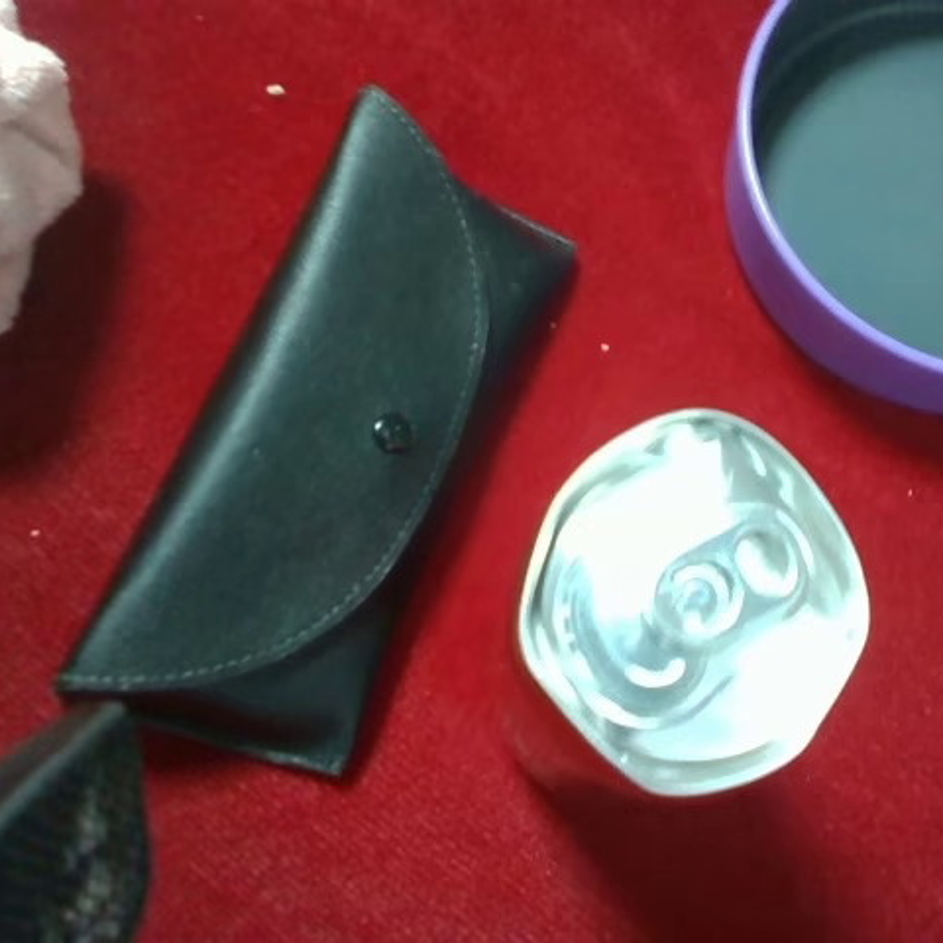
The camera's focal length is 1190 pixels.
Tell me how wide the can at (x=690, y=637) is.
Looks like 5.2 cm.
